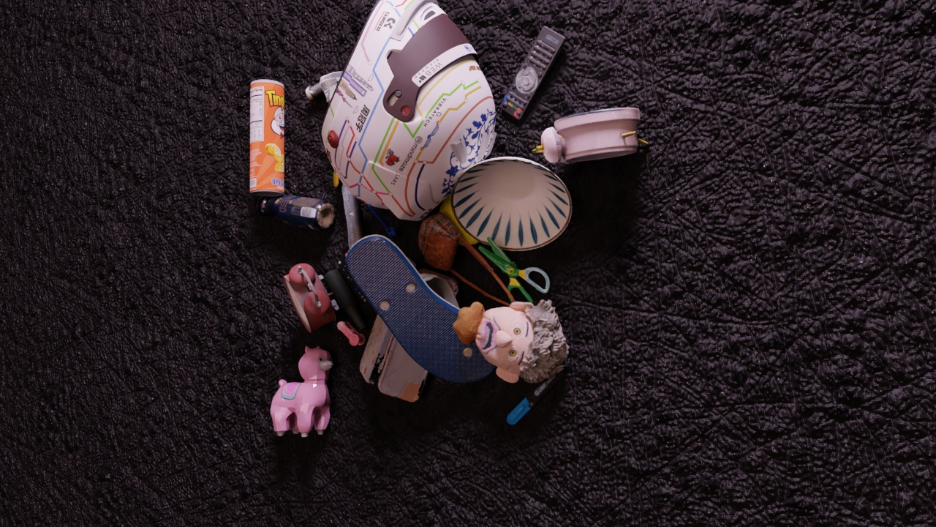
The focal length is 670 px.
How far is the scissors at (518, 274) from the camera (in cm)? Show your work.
Edges: (477, 247), (548, 291)
Real size across the view ≈ 12.7 cm
Size in pixels = √((548 − 477)² + (291 − 247)²) = 84 px
Distance = focal length × real size / size in pixels = 670 × 12.7 / 84 = 101.3 cm
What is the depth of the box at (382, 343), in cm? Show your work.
Edges: (431, 272), (382, 394)
Real size across the view ≈ 21.9 cm
Size in pixels = √((431 − 382)² + (394 − 272)²) = 131 px
Distance = focal length × real size / size in pixels = 670 × 21.9 / 131 = 112.0 cm
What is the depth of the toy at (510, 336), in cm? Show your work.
Edges: (458, 338), (565, 338)
Real size across the view ≈ 15.8 cm
Size in pixels = 565 − 458 = 107 px
Distance = focal length × real size / size in pixels = 670 × 15.8 / 107 = 98.9 cm
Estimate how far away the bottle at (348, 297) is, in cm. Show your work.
Edges: (329, 270), (363, 332)
Real size across the view ≈ 12.5 cm
Size in pixels = √((363 − 329)² + (332 − 270)²) = 71 px
Distance = focal length × real size / size in pixels = 670 × 12.5 / 71 = 118.0 cm
